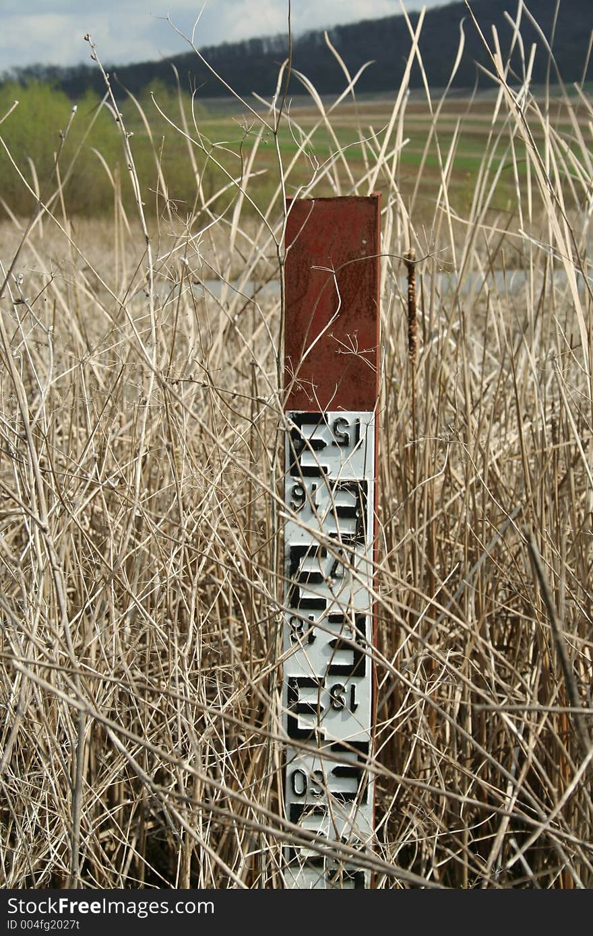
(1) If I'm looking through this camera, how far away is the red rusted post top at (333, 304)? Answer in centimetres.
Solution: Approximately 166.9cm
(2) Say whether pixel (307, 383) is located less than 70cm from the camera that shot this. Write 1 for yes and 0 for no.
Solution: 0
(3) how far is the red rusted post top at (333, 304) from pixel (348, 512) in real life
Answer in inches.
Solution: Approximately 12.5in
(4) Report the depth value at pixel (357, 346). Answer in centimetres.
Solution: Approximately 166.3cm
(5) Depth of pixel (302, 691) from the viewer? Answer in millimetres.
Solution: Approximately 1673mm
